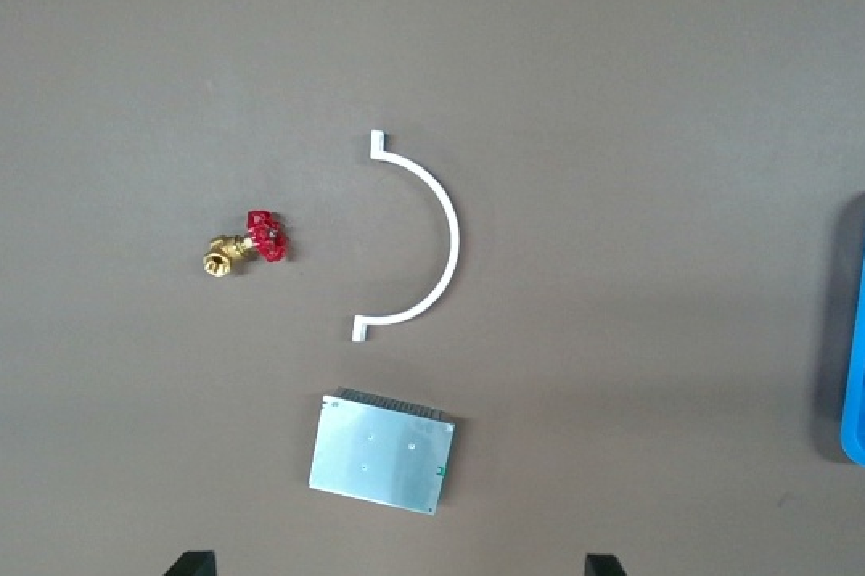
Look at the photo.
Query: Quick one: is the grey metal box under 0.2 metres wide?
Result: yes
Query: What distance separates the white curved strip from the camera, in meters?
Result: 0.576 metres
